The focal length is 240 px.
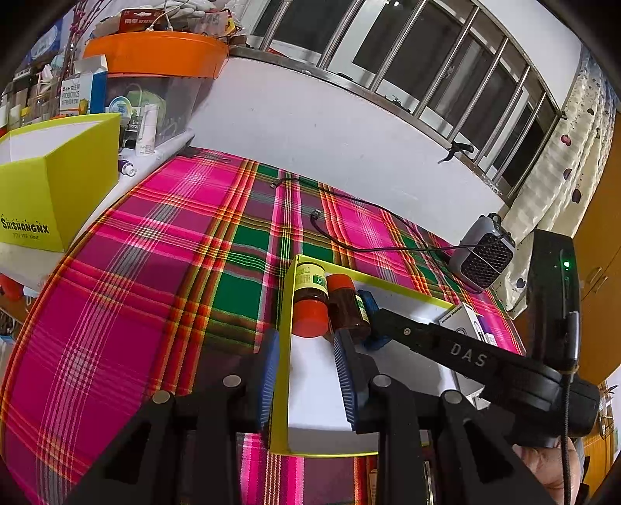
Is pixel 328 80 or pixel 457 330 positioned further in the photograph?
pixel 328 80

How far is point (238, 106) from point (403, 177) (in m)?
0.476

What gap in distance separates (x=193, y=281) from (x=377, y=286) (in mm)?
168

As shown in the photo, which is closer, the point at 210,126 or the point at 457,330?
the point at 457,330

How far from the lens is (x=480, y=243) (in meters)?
0.342

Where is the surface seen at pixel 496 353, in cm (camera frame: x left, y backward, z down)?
(-8.5, -7.8, 3.6)

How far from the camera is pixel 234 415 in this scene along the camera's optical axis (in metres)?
0.067

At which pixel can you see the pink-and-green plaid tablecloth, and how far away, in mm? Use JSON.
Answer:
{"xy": [155, 272], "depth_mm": 168}

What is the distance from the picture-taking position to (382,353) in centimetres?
19.9

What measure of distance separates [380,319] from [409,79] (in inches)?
26.54

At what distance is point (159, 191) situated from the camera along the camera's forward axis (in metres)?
0.241

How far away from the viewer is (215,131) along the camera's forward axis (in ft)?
1.560

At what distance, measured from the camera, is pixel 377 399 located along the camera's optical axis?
7.2cm

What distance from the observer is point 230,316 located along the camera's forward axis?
0.567 ft

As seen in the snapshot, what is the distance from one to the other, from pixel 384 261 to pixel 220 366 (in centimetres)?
24.7

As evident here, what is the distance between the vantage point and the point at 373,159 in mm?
564

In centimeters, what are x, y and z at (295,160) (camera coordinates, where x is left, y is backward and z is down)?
(3.1, -55.3, -28.3)

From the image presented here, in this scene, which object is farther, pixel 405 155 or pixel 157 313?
pixel 405 155
